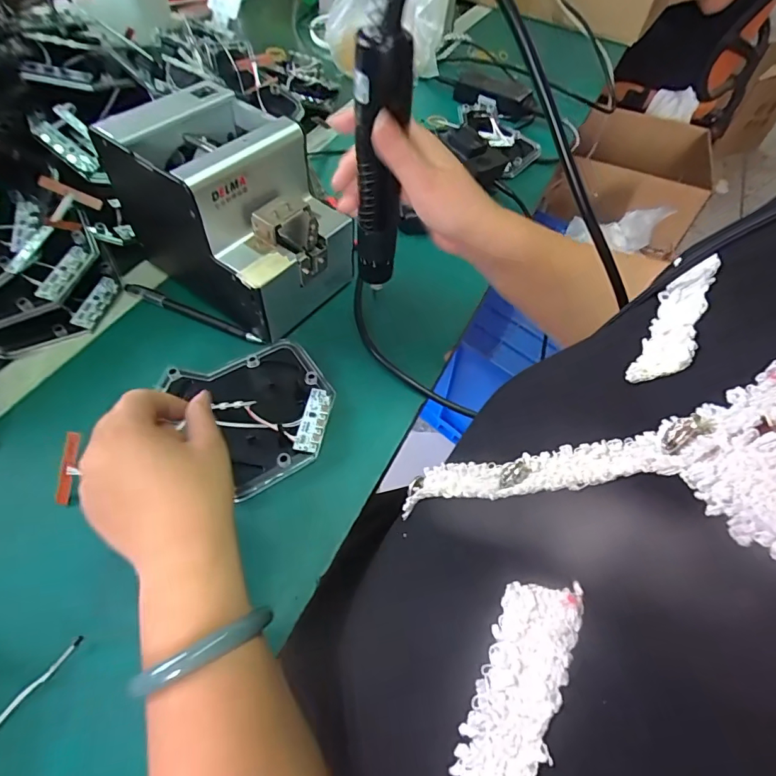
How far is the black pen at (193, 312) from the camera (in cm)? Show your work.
Opposite edges: (125, 284), (260, 343)
Physical size across the view ≈ 14.5 cm
Apparent size = √((260 − 125)² + (343 − 284)²) = 147 px
Focal length ≈ 460 px
Distance = focal length × physical size / apparent size = 460 × 14.5 / 147 = 45.4 cm
